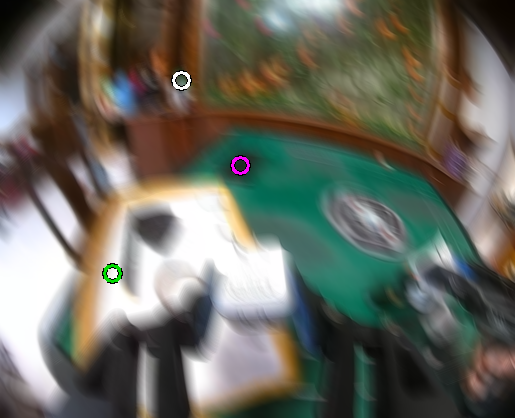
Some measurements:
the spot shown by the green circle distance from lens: 19 centimeters
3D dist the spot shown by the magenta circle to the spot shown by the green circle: 34 centimeters
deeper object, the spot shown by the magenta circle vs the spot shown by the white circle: the spot shown by the white circle
